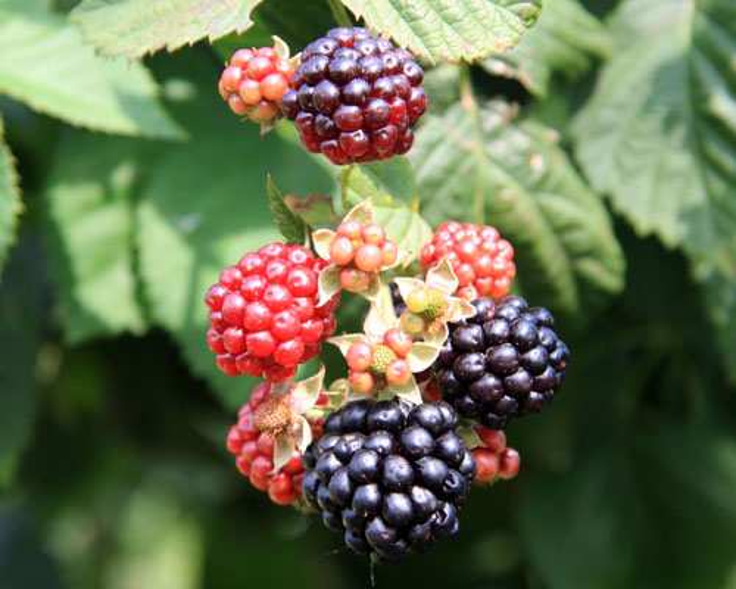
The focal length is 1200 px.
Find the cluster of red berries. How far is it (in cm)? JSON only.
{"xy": [270, 312], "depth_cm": 15.1}
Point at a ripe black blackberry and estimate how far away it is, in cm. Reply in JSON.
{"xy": [389, 476], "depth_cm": 14.7}
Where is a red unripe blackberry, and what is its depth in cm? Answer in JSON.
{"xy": [355, 97], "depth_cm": 15.1}
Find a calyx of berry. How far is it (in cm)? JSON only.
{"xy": [387, 355], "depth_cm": 15.2}
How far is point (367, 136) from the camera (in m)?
0.154
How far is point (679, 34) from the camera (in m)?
0.221
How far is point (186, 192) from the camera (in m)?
0.215
